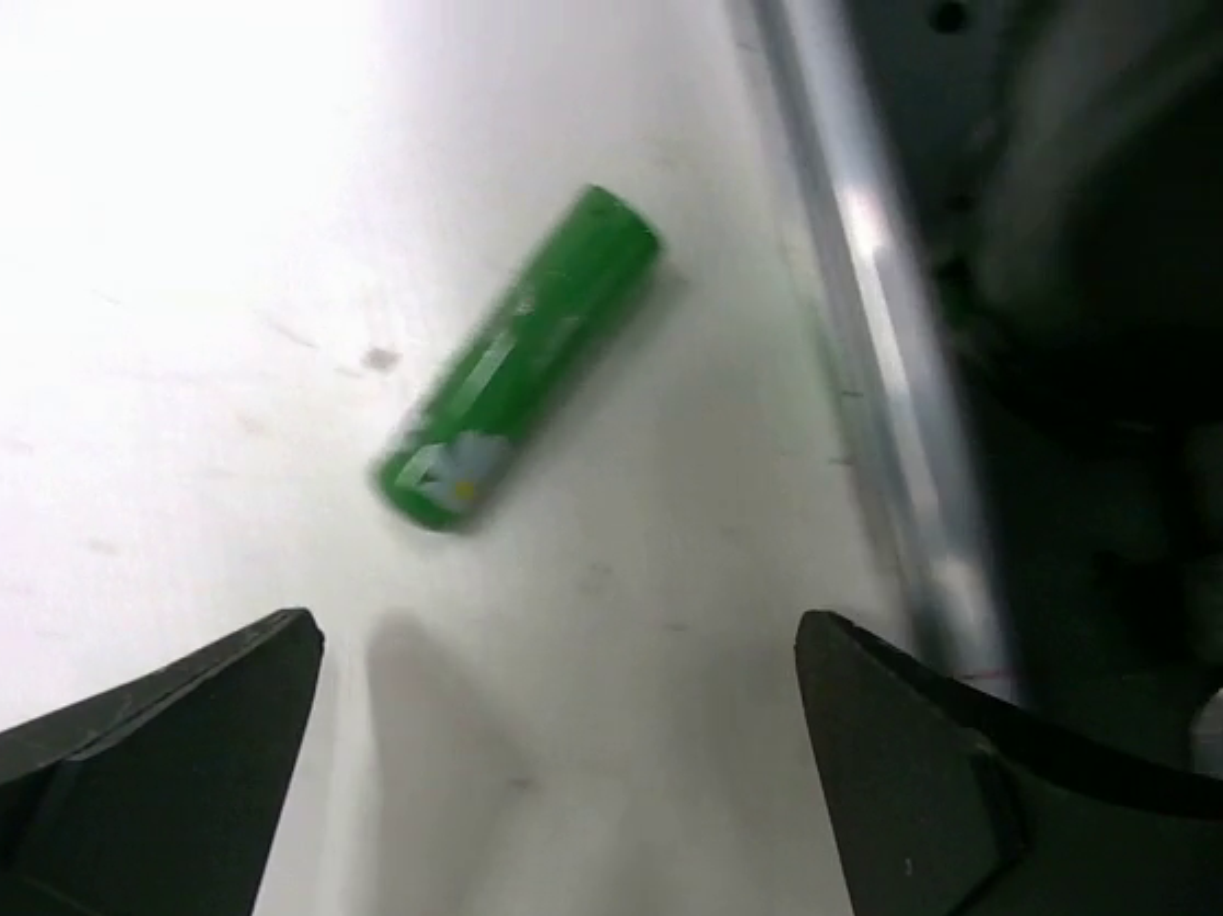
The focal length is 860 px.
A gripper closing on the printed label needs an opening of about 12 millimetres.
The range from the camera to the grey metal rail is 153 millimetres.
In the depth comparison of the white table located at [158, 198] and the printed label, the closer one is the printed label.
